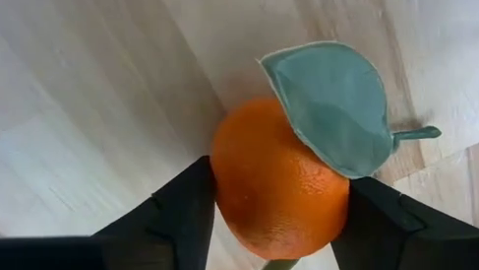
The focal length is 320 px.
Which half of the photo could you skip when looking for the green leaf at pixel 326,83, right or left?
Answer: left
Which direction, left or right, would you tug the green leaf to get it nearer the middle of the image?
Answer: left
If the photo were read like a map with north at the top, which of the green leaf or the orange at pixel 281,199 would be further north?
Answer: the green leaf
